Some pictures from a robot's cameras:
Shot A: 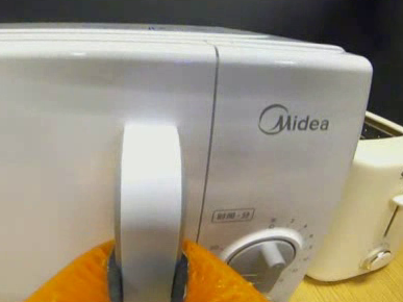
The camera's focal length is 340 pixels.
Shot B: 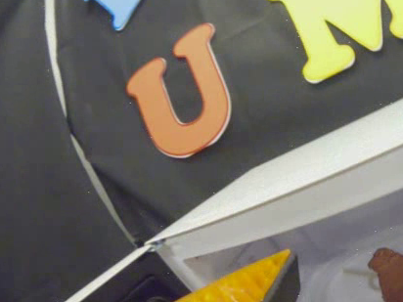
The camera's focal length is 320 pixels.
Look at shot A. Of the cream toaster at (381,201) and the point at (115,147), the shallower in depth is the point at (115,147).
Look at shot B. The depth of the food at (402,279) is 0.282 metres.
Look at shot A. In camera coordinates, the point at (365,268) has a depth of 0.278 metres.
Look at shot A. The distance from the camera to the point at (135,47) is 0.106 metres.
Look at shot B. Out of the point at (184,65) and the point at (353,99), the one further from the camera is the point at (184,65).
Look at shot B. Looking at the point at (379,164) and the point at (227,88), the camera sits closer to the point at (379,164).
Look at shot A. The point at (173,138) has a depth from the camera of 0.115 metres.
